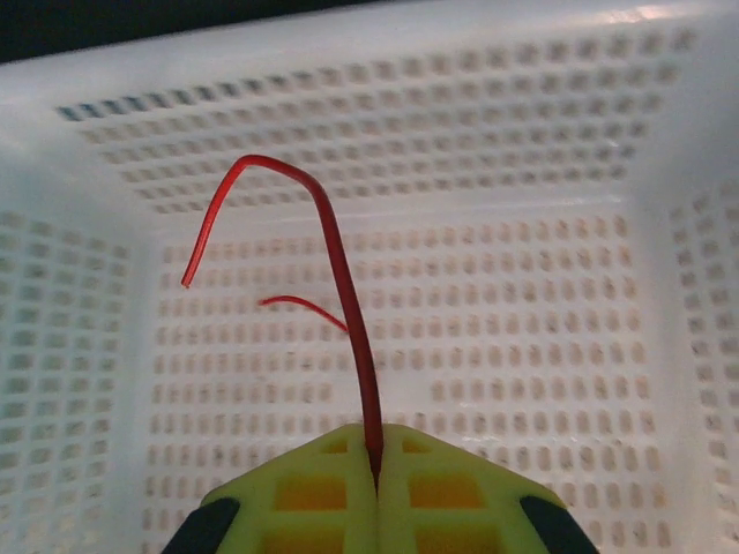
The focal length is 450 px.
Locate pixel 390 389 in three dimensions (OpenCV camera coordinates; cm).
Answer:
(1.0, 5.4, 22.6)

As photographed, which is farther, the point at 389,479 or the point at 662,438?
the point at 662,438

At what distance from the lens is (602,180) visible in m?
0.222

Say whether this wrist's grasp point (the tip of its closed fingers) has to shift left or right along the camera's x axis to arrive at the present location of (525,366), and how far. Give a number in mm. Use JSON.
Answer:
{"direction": "right", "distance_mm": 74}

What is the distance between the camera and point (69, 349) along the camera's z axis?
0.218 metres

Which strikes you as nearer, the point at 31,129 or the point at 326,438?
the point at 326,438

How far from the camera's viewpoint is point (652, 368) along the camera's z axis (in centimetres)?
20.9

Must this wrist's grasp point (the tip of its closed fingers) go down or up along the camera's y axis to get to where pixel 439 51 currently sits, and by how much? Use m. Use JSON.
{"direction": "up", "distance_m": 0.117}

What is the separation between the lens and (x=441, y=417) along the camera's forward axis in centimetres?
22.0

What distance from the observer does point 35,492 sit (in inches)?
7.78

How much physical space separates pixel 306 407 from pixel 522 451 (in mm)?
107

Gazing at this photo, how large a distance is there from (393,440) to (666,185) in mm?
194

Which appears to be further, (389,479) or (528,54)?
(528,54)

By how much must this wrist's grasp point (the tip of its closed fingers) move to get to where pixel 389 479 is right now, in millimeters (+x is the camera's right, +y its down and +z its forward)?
(1, -5, -25)

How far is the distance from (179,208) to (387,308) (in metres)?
0.128

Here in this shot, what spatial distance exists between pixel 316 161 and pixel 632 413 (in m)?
0.189

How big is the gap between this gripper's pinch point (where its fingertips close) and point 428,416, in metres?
0.134

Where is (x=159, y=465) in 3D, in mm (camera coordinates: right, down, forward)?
(-111, 97, 235)

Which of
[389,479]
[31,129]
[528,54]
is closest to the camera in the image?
[389,479]

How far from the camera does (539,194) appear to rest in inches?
9.06

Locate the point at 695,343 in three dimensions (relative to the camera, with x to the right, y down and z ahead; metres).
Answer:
(0.143, 0.027, 0.197)

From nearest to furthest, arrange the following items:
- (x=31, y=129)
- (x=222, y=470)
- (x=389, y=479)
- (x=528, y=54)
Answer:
1. (x=389, y=479)
2. (x=528, y=54)
3. (x=31, y=129)
4. (x=222, y=470)

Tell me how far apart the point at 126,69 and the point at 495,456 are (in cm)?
22.8

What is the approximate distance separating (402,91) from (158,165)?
0.408ft

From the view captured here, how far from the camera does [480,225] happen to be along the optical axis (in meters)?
0.237

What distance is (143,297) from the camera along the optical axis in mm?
254

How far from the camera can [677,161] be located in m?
0.195
